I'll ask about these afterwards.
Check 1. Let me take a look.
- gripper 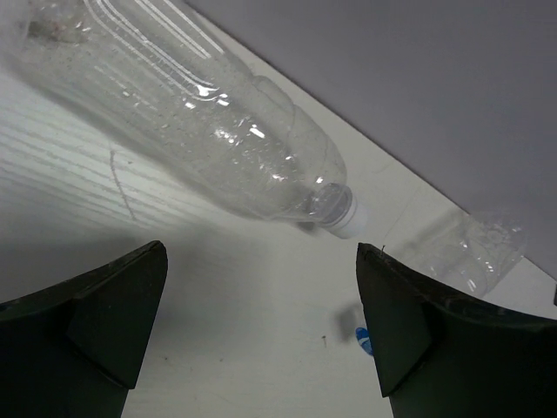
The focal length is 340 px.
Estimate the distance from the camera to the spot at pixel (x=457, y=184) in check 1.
Its depth is about 12.6 inches.

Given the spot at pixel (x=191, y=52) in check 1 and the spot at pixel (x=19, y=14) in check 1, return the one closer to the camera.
It's the spot at pixel (x=19, y=14) in check 1.

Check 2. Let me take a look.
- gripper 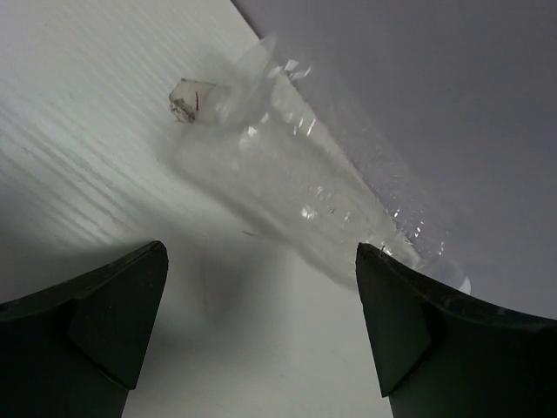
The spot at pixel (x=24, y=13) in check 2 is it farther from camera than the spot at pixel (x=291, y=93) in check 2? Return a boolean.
false

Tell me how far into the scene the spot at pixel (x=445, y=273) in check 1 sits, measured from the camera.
Roughly 14.2 inches.

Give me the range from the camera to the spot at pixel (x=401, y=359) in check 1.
That's 3.7 inches.

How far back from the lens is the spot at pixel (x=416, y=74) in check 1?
Roughly 7.8 inches.

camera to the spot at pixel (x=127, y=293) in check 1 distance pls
4.4 inches from the camera.

